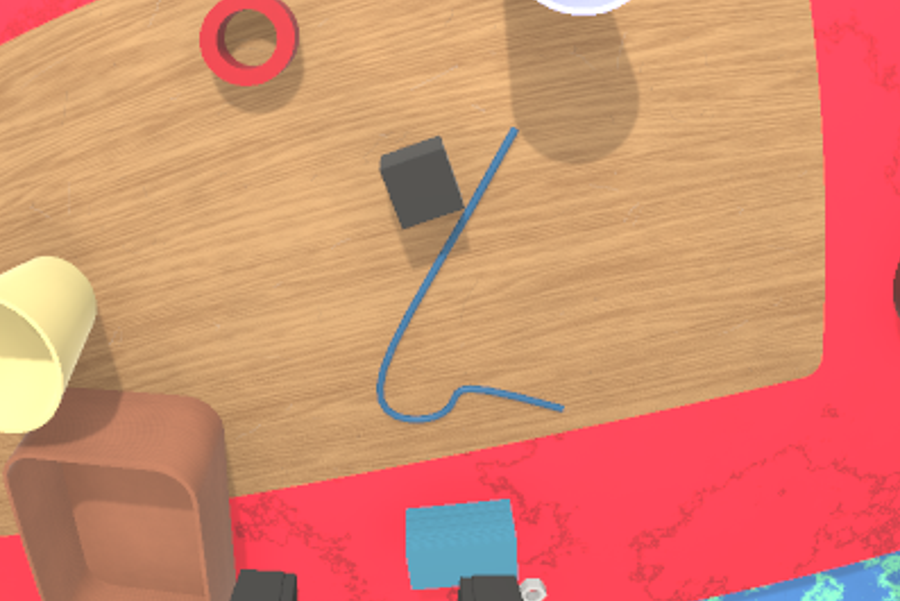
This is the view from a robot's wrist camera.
forward TCP travel left to the roll of tape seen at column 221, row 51 - 288 mm
shift to point the fingers at the block seen at column 420, row 182 - right: 18 mm, up: 13 mm
Hand cam up/down from the gripper axis for the roll of tape - up
the roll of tape left/right from fingers - left: 86 mm
fingertip-to-block seen at column 459, row 543 distance - 352 mm
